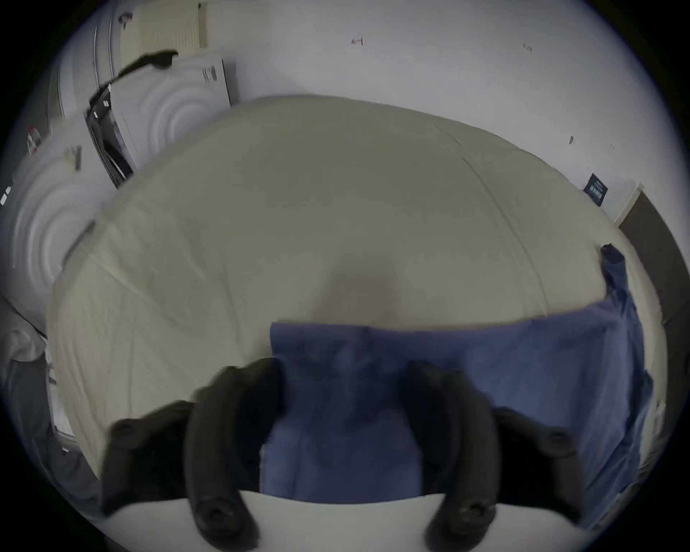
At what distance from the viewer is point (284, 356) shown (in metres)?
0.12

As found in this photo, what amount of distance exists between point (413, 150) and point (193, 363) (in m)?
0.36

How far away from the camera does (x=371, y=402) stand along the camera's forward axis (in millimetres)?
104

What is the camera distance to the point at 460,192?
8.07 inches

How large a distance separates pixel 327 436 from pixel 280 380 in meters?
0.04

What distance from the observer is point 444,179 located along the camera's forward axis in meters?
0.22

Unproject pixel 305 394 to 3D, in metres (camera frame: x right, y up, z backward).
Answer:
(-0.023, -0.068, -0.104)

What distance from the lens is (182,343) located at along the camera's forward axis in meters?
0.11

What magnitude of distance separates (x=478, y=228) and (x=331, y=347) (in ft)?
0.57

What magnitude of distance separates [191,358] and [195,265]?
0.08 metres

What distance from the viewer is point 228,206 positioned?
0.18 metres

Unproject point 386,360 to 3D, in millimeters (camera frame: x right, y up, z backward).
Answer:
(25, -51, -116)

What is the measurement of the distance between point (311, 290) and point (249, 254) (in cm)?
6.1

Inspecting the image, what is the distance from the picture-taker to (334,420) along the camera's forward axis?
99 mm

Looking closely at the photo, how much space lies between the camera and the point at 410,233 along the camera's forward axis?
6.37 inches

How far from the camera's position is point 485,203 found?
0.20 metres

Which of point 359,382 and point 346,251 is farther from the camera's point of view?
point 346,251

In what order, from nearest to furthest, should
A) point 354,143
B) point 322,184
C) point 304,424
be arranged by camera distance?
point 304,424, point 322,184, point 354,143

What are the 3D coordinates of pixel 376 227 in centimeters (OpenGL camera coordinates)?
(2.5, 4.1, -16.4)

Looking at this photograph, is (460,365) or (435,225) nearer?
(460,365)

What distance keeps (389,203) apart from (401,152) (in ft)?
0.46

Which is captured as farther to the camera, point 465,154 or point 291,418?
point 465,154

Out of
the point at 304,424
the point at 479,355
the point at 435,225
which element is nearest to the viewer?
the point at 304,424
